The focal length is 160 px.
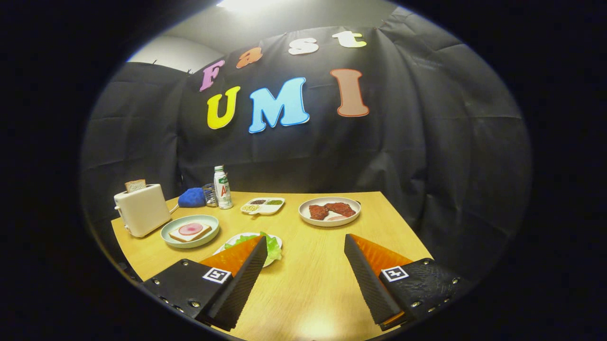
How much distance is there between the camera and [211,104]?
780 mm

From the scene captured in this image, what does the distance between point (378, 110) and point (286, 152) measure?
0.46 m

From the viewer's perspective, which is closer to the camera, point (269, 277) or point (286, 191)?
point (269, 277)

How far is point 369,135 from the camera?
59.6 cm

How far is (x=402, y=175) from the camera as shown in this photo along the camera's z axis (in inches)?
23.18

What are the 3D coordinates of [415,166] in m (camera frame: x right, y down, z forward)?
(0.458, -0.052, 0.546)

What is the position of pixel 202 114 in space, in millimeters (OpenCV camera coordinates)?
(-725, -490, 806)

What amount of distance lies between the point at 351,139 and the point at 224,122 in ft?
2.37

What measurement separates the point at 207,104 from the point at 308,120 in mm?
749

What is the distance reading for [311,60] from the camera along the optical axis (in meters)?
0.59

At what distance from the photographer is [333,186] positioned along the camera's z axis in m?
0.70

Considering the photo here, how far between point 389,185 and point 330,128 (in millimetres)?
388

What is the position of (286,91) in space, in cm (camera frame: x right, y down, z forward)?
(-10.8, -48.8, 65.7)

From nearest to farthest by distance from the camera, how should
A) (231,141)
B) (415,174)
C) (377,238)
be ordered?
(377,238)
(415,174)
(231,141)

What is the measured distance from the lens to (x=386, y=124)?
0.55m

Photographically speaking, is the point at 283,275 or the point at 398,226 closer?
the point at 283,275

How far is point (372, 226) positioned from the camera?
371 millimetres

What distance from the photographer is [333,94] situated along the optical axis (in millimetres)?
599

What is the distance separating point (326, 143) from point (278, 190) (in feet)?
1.12

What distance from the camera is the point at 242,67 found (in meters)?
0.69

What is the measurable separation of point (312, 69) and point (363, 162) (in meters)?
0.58

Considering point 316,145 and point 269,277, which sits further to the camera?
point 316,145

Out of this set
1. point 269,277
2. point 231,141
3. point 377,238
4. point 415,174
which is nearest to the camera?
point 269,277
